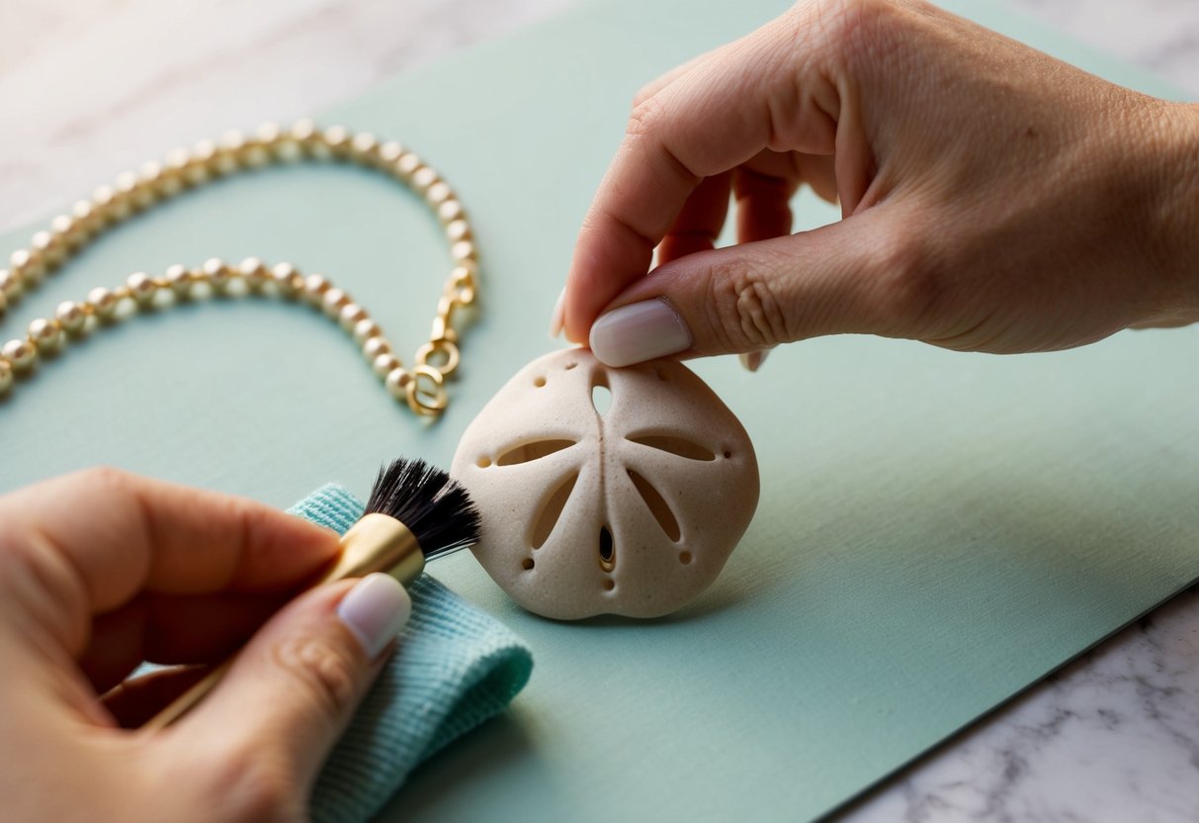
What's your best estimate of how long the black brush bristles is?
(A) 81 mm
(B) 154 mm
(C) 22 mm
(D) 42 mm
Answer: C
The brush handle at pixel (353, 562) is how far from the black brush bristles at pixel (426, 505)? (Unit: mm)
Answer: 21 mm
